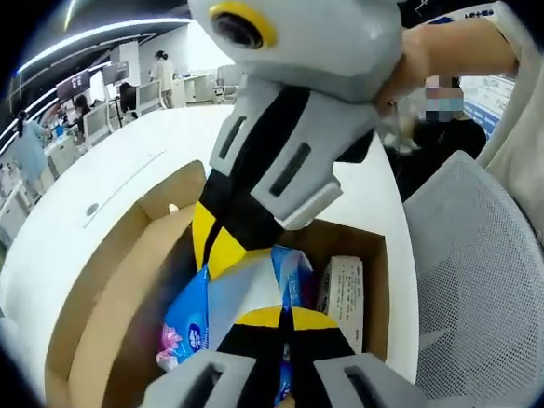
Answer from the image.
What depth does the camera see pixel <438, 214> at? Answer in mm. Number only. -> 228
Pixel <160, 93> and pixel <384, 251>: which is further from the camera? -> pixel <160, 93>
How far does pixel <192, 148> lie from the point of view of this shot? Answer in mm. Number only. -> 454
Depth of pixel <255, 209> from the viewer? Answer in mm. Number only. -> 94
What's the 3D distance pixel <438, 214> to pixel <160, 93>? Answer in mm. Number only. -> 3262
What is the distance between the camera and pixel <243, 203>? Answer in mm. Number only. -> 98
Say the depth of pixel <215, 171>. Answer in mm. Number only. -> 110
